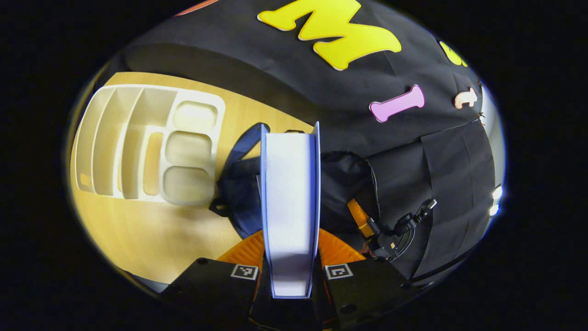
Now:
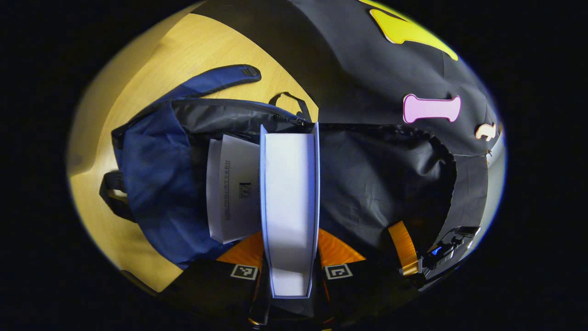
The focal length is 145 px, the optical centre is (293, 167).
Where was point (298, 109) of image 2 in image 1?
hidden
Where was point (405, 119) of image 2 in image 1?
[379, 120]
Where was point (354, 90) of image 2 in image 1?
[332, 113]
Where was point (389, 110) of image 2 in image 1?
[365, 117]
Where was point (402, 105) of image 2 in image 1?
[371, 112]
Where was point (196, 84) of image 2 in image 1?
[239, 148]
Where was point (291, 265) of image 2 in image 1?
moved
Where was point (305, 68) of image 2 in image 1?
[293, 109]
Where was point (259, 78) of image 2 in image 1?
[268, 130]
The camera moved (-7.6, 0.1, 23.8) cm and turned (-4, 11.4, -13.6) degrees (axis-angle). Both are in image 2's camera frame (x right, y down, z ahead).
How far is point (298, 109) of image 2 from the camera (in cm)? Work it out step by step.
In image 1: hidden, so can't triangulate
Estimated depth ≈ 42.6 cm
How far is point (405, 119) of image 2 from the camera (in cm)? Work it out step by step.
In image 1: (379, 120)
Lens distortion: too large to triangulate
Estimated depth ≈ 40.6 cm
